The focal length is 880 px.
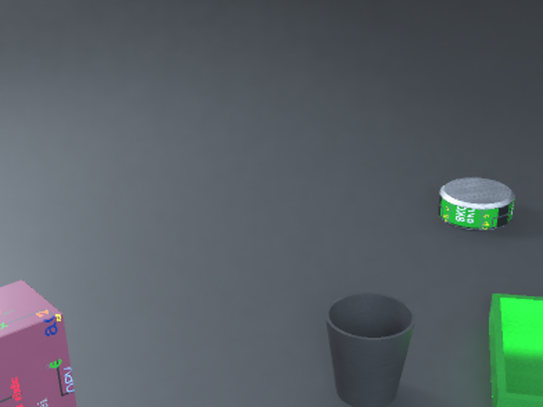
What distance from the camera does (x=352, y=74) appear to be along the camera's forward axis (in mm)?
1626

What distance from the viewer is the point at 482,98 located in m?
1.482

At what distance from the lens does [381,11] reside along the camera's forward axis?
6.764 feet

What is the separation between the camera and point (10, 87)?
1.600m

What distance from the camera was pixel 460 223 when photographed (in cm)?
104.1

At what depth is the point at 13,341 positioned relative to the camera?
0.585 metres

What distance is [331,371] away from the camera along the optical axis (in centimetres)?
78.9

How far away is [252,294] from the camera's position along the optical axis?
91.6 cm
